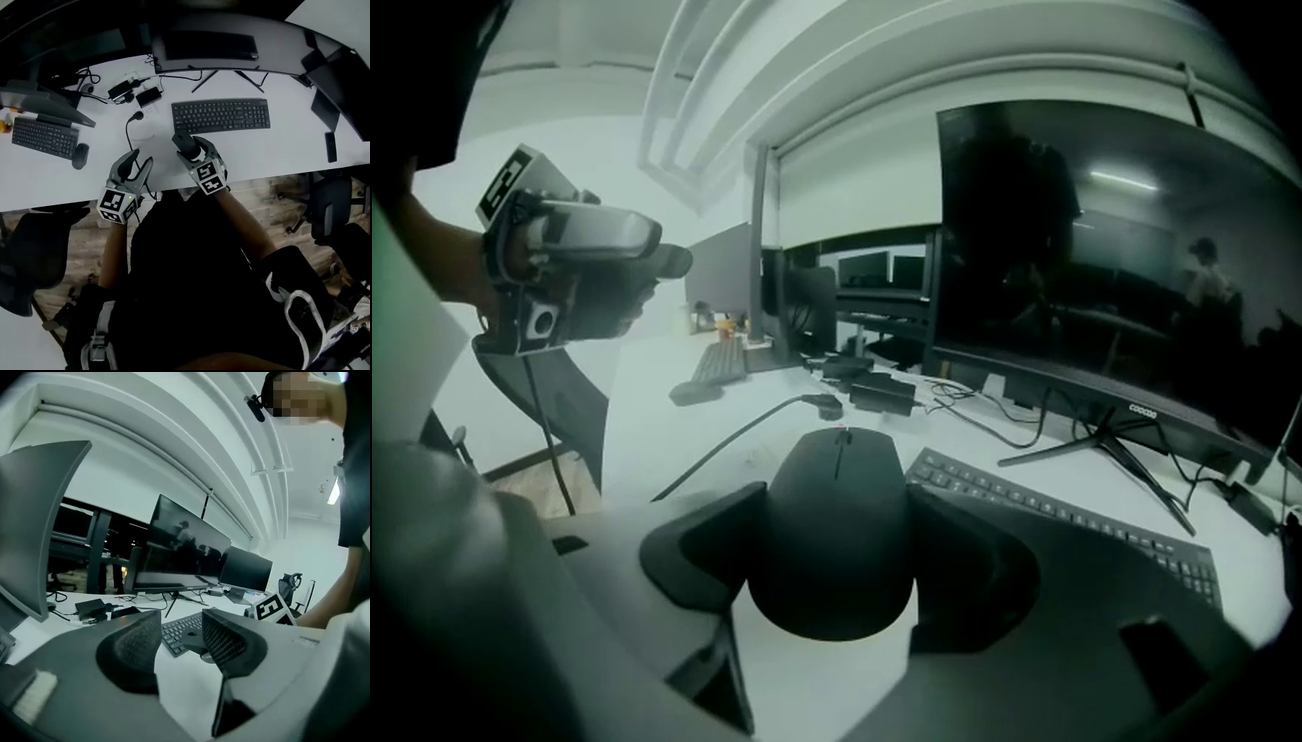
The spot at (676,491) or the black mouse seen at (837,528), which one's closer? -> The black mouse seen at (837,528)
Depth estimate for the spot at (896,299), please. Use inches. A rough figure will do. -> 35 inches
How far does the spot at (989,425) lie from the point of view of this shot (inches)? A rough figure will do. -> 13 inches
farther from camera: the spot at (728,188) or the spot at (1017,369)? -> The spot at (728,188)
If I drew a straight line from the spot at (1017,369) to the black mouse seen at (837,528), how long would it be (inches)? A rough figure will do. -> 12 inches
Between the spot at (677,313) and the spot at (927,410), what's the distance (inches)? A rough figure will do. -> 49 inches
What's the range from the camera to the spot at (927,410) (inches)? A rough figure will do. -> 15 inches
